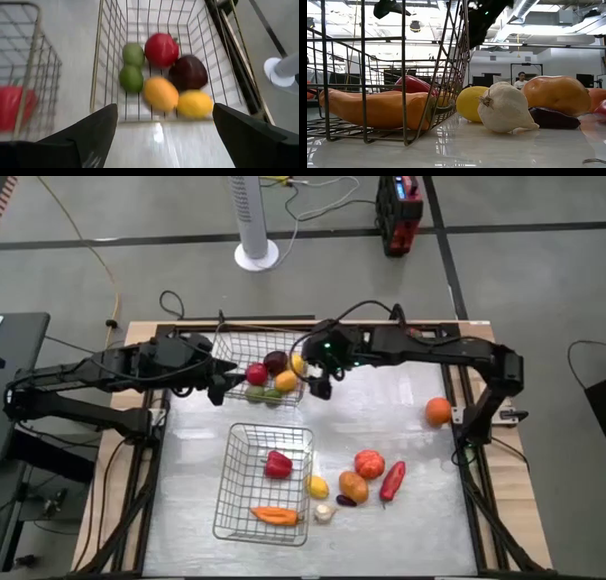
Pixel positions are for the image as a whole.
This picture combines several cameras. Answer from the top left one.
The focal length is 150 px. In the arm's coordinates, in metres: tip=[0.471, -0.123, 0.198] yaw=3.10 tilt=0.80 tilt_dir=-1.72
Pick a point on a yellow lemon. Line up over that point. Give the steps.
Yellow lemon: pixel (195, 103)
Spot straight below the gripper: (143, 137)
Gap right in the image ≈ 0.086 m
Gap up in the image ≈ 0.053 m
Image right, in the arm's axes = (cos(yaw), sin(yaw)) = (cos(3.10), sin(3.10)) = (-0.999, 0.042)
Image up, in the arm's axes = (-sin(yaw), cos(yaw)) = (-0.042, -0.999)
Move = gap right × image right + gap up × image up = 0.086 × (-0.999, 0.042) + 0.053 × (-0.042, -0.999) = (-0.088, -0.049) m
Goal = tip + move = (0.471, -0.123) + (-0.088, -0.049) = (0.383, -0.172) m
Distance to move = √((-0.088)² + (-0.049)²) = 0.101 m
Lined up to begin with (within 0.02 m)? 0.101 ≥ 0.02, so no
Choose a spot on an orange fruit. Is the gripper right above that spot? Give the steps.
Orange fruit: pixel (160, 93)
Spot straight below the gripper: (143, 137)
Gap right in the image ≈ 0.024 m
Gap up in the image ≈ 0.068 m
Image right, in the arm's axes = (cos(yaw), sin(yaw)) = (cos(3.10), sin(3.10)) = (-0.999, 0.042)
Image up, in the arm's axes = (-sin(yaw), cos(yaw)) = (-0.042, -0.999)
Move = gap right × image right + gap up × image up = 0.024 × (-0.999, 0.042) + 0.068 × (-0.042, -0.999) = (-0.027, -0.067) m
Goal = tip + move = (0.471, -0.123) + (-0.027, -0.067) = (0.444, -0.190) m
Distance to move = √((-0.027)² + (-0.067)²) = 0.072 m
Lined up (within 0.02 m)? 0.072 ≥ 0.02, so no
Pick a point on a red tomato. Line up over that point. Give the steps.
Red tomato: pixel (161, 49)
Spot straight below the gripper: (143, 137)
Gap right in the image ≈ 0.025 m
Gap up in the image ≈ 0.149 m
Image right, in the arm's axes = (cos(yaw), sin(yaw)) = (cos(3.10), sin(3.10)) = (-0.999, 0.042)
Image up, in the arm's axes = (-sin(yaw), cos(yaw)) = (-0.042, -0.999)
Move = gap right × image right + gap up × image up = 0.025 × (-0.999, 0.042) + 0.149 × (-0.042, -0.999) = (-0.031, -0.148) m
Goal = tip + move = (0.471, -0.123) + (-0.031, -0.148) = (0.440, -0.271) m
Distance to move = √((-0.031)² + (-0.148)²) = 0.151 m
Lined up to begin with (within 0.02 m)? 0.151 ≥ 0.02, so no
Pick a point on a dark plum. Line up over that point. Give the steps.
Dark plum: pixel (188, 72)
Spot straight below the gripper: (143, 137)
Gap right in the image ≈ 0.075 m
Gap up in the image ≈ 0.106 m
Image right, in the arm's axes = (cos(yaw), sin(yaw)) = (cos(3.10), sin(3.10)) = (-0.999, 0.042)
Image up, in the arm's axes = (-sin(yaw), cos(yaw)) = (-0.042, -0.999)
Move = gap right × image right + gap up × image up = 0.075 × (-0.999, 0.042) + 0.106 × (-0.042, -0.999) = (-0.079, -0.103) m
Goal = tip + move = (0.471, -0.123) + (-0.079, -0.103) = (0.392, -0.226) m
Distance to move = √((-0.079)² + (-0.103)²) = 0.130 m
Lined up to begin with (within 0.02 m)? 0.130 ≥ 0.02, so no
